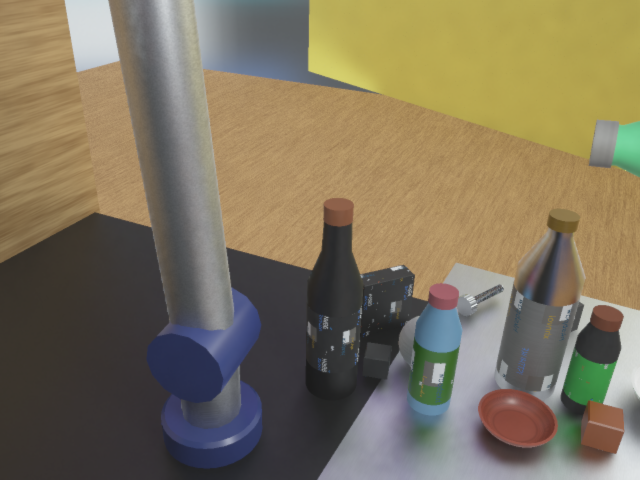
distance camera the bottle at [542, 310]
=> 630 mm.
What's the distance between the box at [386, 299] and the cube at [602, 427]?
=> 281 mm.
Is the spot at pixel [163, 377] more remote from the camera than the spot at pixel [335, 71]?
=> No.
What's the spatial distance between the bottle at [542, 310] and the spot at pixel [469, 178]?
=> 3156 mm.
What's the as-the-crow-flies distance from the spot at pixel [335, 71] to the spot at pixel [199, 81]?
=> 5472 mm.
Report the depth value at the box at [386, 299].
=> 770 mm.
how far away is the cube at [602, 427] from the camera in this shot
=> 612 mm.
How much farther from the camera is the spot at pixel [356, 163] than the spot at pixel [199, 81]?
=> 3394 mm.
